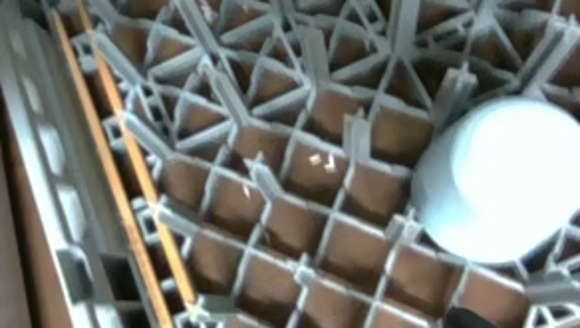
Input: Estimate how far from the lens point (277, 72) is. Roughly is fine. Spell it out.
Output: Forty-one centimetres
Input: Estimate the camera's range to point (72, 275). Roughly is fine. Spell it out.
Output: Thirty-one centimetres
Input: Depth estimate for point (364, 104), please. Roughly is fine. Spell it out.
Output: Forty-one centimetres
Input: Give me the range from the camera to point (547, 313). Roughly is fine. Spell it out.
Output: Thirty-six centimetres
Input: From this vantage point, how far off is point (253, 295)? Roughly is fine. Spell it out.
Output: Thirty-nine centimetres
